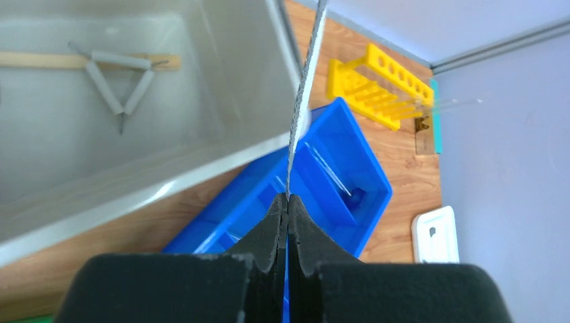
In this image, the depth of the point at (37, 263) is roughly 266 millimetres.
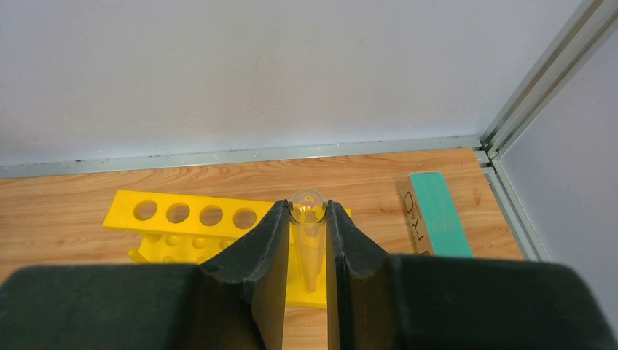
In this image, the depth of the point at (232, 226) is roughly 286 millimetres.
